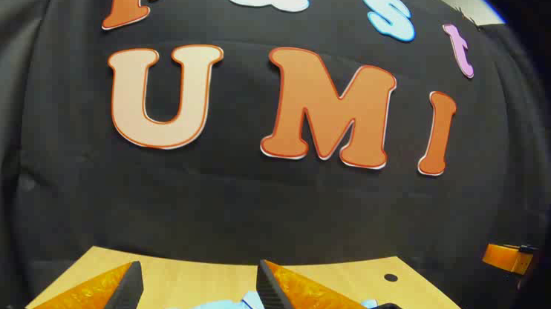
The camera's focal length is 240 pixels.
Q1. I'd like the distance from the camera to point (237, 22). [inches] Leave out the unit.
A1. 21.4

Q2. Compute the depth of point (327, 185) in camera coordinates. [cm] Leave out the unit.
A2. 63.2

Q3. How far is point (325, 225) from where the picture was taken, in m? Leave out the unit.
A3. 0.664

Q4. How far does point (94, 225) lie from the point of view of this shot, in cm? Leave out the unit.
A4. 54.2

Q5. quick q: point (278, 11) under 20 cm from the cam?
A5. no

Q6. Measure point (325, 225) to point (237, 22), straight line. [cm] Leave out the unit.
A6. 68.1

